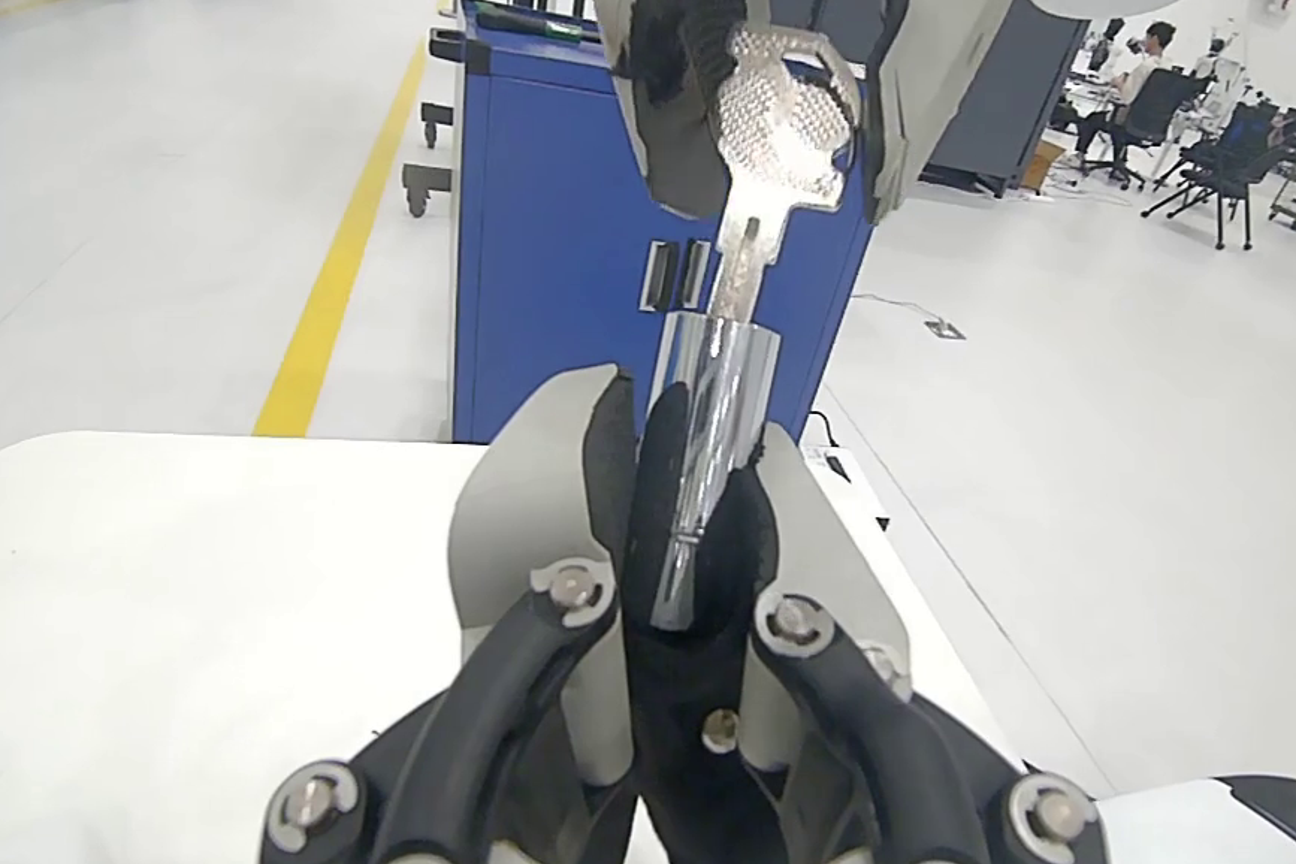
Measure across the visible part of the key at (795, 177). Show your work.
Physical span ≈ 1.7 cm
Endpoints: (729, 171), (842, 182)
Apparent span = √((842 − 729)² + (182 − 171)²) = 114 px
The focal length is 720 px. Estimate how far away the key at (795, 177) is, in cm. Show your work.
Distance = focal length × physical span / apparent span = 720 × 1.7 / 114 = 10.7 cm
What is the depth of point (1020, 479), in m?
1.942
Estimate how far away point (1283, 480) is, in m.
2.219
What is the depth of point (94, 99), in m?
2.829
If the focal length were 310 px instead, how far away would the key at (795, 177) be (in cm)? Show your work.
Distance = focal length × physical span / apparent span = 310 × 1.7 / 114 = 4.6 cm
